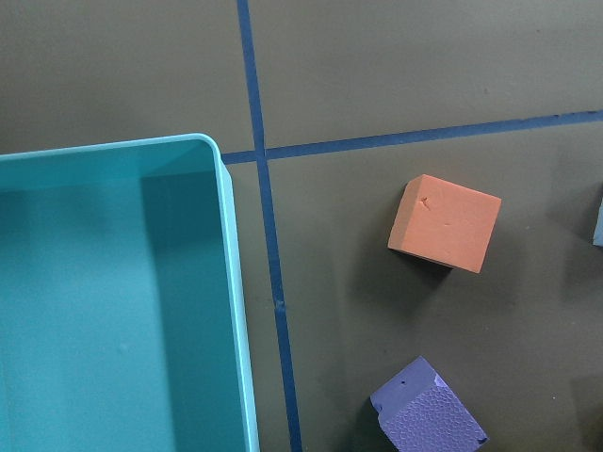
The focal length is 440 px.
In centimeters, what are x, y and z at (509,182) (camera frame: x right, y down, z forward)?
(18.5, -4.1, 39.1)

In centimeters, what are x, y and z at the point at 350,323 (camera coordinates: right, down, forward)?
(4.4, 8.5, 39.1)

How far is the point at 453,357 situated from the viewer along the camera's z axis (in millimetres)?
392

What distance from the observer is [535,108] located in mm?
391

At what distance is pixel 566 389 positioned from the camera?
39.2cm

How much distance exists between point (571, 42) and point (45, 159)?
0.443 metres

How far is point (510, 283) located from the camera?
1.285ft

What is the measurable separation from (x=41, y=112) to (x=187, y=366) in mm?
261

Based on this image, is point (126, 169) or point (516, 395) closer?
point (126, 169)

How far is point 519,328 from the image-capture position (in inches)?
15.42

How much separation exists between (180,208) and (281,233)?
92 millimetres

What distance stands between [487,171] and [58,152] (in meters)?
0.341

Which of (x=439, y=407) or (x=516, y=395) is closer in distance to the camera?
(x=439, y=407)

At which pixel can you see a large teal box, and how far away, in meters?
(113, 301), 0.388 meters

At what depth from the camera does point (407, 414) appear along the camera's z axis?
1.089 ft

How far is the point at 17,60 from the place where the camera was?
389 millimetres

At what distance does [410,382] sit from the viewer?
361 millimetres
